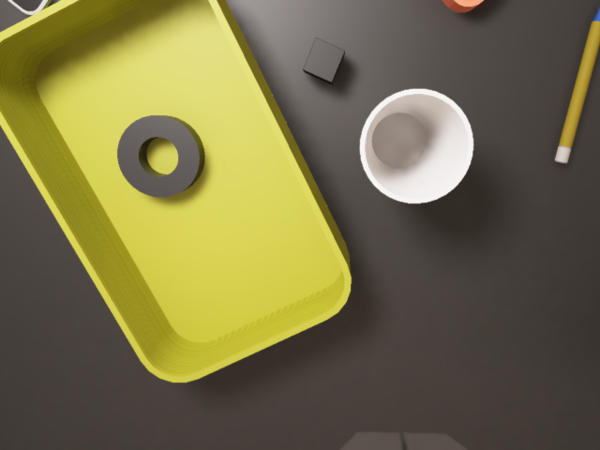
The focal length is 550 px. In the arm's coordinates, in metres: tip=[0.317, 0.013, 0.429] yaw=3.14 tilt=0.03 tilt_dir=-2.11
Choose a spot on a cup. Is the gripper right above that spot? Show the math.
Cup: at (416, 145)
Going straight down, the gripper lands at: (349, 180)
Gap right in the picture ≈ 0.057 m
Gap up in the picture ≈ 0.031 m
Picture right, in the arm's axes = (cos(yaw), sin(yaw)) = (cos(3.14), sin(3.14)) = (-1.000, 0.002)
Picture up, in the arm's axes = (-sin(yaw), cos(yaw)) = (-0.002, -1.000)
Move = gap right * picture right + gap up * picture up = 0.057 * (-1.000, 0.002) + 0.031 * (-0.002, -1.000) = (-0.057, -0.031) m
Goal = tip + move = (0.317, 0.013) + (-0.057, -0.031) = (0.260, -0.018) m
Distance to move = sqrt((-0.057)^2 + (-0.031)^2) = 0.065 m
Lined up (within 0.02 m)? 0.065 >= 0.02, so no
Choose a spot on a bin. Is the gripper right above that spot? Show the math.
Bin: at (195, 243)
Going straight down, the gripper lands at: (349, 180)
Gap right in the picture ≈ -0.133 m
Gap up in the picture ≈ -0.056 m
Picture right, in the arm's axes = (cos(yaw), sin(yaw)) = (cos(3.14), sin(3.14)) = (-1.000, 0.002)
Picture up, in the arm's axes = (-sin(yaw), cos(yaw)) = (-0.002, -1.000)
Move = gap right * picture right + gap up * picture up = -0.133 * (-1.000, 0.002) + (-0.056) * (-0.002, -1.000) = (0.133, 0.056) m
Goal = tip + move = (0.317, 0.013) + (0.133, 0.056) = (0.450, 0.069) m
Distance to move = sqrt(0.133^2 + 0.056^2) = 0.144 m
Lined up (within 0.02 m)? 0.144 >= 0.02, so no
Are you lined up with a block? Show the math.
Block: at (323, 61)
Going straight down, the gripper lands at: (349, 180)
Gap right in the picture ≈ -0.021 m
Gap up in the picture ≈ 0.096 m
Picture right, in the arm's axes = (cos(yaw), sin(yaw)) = (cos(3.14), sin(3.14)) = (-1.000, 0.002)
Picture up, in the arm's axes = (-sin(yaw), cos(yaw)) = (-0.002, -1.000)
Move = gap right * picture right + gap up * picture up = -0.021 * (-1.000, 0.002) + 0.096 * (-0.002, -1.000) = (0.021, -0.096) m
Goal = tip + move = (0.317, 0.013) + (0.021, -0.096) = (0.338, -0.083) m
Distance to move = sqrt(0.021^2 + (-0.096)^2) = 0.098 m
Lined up (within 0.02 m)? 0.098 >= 0.02, so no
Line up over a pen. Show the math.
Pen: at (581, 85)
Going straight down, the gripper lands at: (349, 180)
Gap right in the picture ≈ 0.190 m
Gap up in the picture ≈ 0.082 m
Picture right, in the arm's axes = (cos(yaw), sin(yaw)) = (cos(3.14), sin(3.14)) = (-1.000, 0.002)
Picture up, in the arm's axes = (-sin(yaw), cos(yaw)) = (-0.002, -1.000)
Move = gap right * picture right + gap up * picture up = 0.190 * (-1.000, 0.002) + 0.082 * (-0.002, -1.000) = (-0.190, -0.082) m
Goal = tip + move = (0.317, 0.013) + (-0.190, -0.082) = (0.127, -0.069) m
Distance to move = sqrt((-0.190)^2 + (-0.082)^2) = 0.207 m
Lined up already (within 0.02 m)? 0.207 >= 0.02, so no
